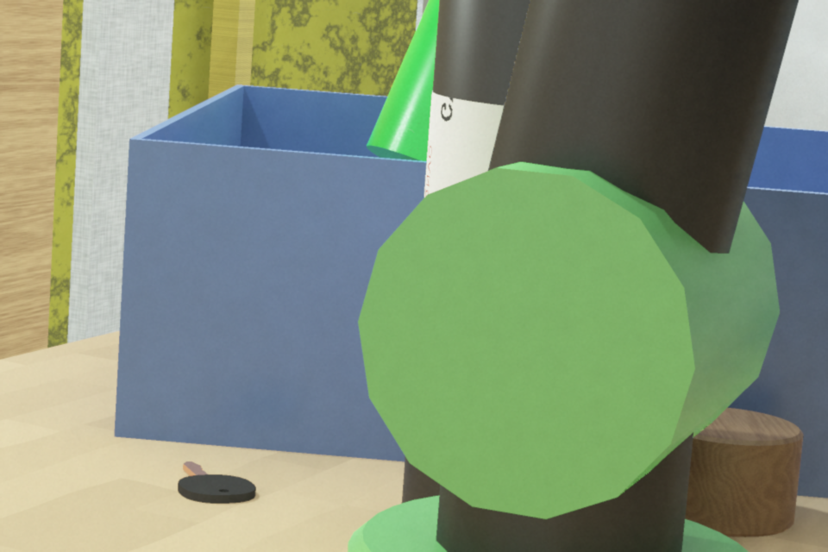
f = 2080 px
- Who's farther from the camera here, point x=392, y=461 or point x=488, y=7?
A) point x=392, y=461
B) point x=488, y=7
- A
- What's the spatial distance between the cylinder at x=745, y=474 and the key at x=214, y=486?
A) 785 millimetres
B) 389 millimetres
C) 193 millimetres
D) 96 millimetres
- C
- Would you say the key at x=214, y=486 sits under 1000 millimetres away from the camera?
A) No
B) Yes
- B
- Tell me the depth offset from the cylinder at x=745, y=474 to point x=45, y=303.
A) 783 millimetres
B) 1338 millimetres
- A
